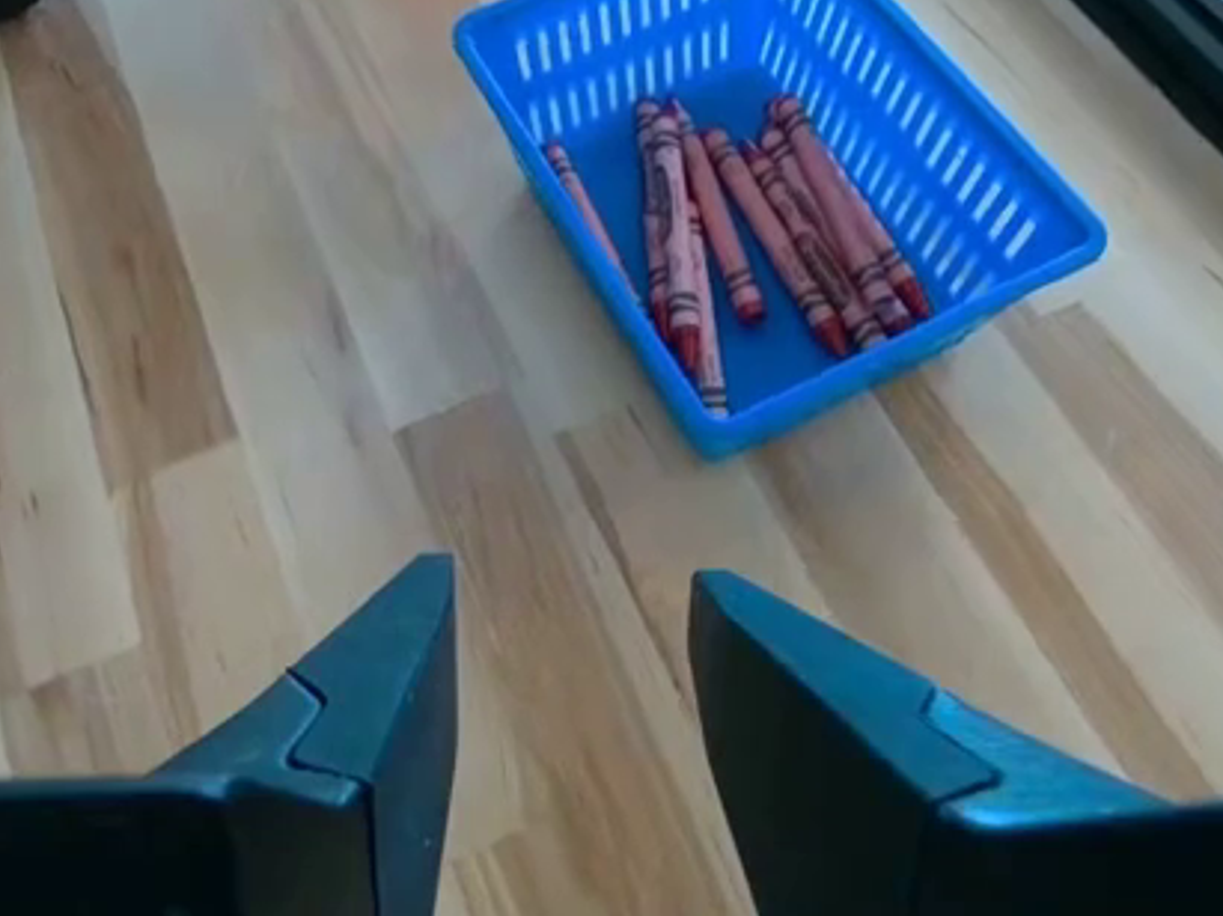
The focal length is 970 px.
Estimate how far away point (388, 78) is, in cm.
35.3
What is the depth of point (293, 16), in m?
0.37
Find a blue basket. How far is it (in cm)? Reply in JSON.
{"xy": [730, 16], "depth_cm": 31.5}
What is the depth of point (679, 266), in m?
0.29
